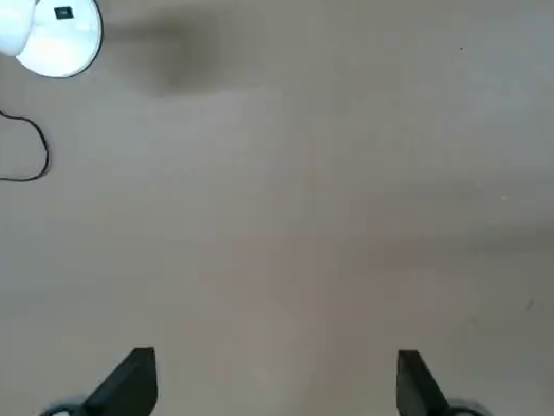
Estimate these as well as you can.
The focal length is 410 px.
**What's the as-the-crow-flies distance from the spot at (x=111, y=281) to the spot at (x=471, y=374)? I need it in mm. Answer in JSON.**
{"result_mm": 595}

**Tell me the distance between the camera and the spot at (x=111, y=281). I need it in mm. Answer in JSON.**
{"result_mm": 663}

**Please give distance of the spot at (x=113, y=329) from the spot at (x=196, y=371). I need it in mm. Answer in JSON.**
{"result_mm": 150}

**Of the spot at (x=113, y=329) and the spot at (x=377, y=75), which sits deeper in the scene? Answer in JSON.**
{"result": "spot at (x=113, y=329)"}

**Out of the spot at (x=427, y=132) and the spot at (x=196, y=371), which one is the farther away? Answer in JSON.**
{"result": "spot at (x=196, y=371)"}

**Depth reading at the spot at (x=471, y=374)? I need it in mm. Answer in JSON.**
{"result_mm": 630}

